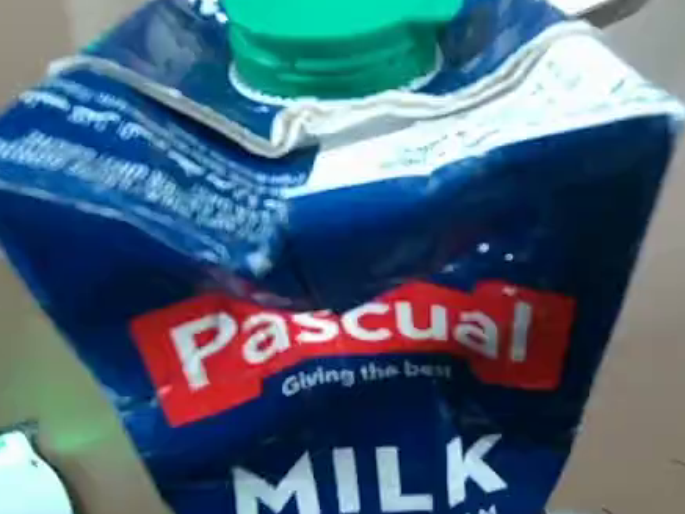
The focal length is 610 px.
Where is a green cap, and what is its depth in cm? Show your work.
Position in the image: (326, 30)
Endpoints: (229, 36), (440, 25)
Span in the image = √((440 − 229)² + (36 − 25)²) = 211 px
Physical span ≈ 2.8 cm
Depth = focal length × physical span ÷ span in the image = 610 × 2.8 ÷ 211 = 8.1 cm
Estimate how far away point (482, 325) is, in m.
0.075
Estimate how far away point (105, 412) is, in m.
0.569
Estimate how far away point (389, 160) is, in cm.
6.6
